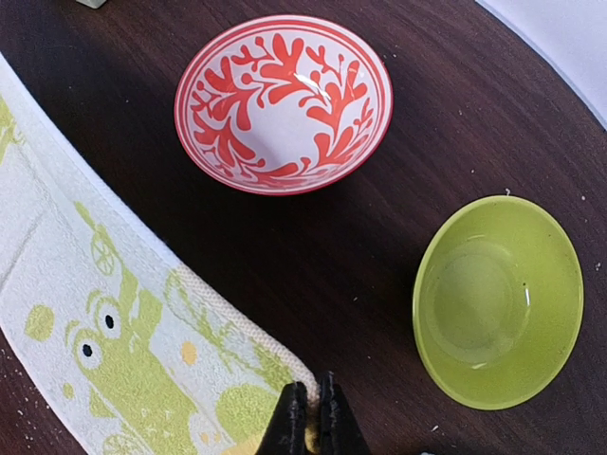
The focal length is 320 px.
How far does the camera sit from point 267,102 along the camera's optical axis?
20.0 centimetres

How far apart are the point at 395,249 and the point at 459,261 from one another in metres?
0.043

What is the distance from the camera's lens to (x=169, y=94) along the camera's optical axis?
0.222 metres

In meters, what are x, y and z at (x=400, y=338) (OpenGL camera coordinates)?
(0.057, -0.070, -0.186)

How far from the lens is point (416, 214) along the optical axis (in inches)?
7.91

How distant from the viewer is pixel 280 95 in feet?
0.656

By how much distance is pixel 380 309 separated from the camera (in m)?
0.190

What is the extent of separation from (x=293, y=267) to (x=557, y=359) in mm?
171

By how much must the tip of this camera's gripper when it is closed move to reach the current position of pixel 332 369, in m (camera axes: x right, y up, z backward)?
(0.013, -0.033, -0.091)

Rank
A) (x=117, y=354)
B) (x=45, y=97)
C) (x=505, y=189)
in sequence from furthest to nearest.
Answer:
(x=45, y=97), (x=505, y=189), (x=117, y=354)

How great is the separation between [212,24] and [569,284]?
13.11 inches

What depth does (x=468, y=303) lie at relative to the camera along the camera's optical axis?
18.3 centimetres

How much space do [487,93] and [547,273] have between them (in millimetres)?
151

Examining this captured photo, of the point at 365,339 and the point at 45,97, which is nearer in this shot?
the point at 365,339

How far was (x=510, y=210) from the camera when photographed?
153mm

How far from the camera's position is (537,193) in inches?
8.01

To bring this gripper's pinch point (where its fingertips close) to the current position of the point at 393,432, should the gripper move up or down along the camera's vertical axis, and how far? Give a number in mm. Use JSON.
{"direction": "down", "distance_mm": 79}

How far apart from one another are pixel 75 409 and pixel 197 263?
16.0 cm

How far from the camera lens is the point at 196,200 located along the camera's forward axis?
0.204 meters

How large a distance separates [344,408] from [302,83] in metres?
0.187

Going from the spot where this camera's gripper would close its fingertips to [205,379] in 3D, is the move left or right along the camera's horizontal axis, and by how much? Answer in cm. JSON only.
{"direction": "left", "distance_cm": 6.1}

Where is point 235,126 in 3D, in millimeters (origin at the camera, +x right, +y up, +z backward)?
(-45, 62, -192)

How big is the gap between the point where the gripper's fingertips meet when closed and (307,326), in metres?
0.096

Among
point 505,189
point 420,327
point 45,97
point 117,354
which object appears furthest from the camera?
point 45,97

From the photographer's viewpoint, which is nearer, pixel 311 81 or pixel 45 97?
pixel 311 81

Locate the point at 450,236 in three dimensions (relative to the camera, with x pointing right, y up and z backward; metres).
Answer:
(0.076, -0.006, -0.161)

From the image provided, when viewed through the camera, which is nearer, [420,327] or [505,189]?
[420,327]
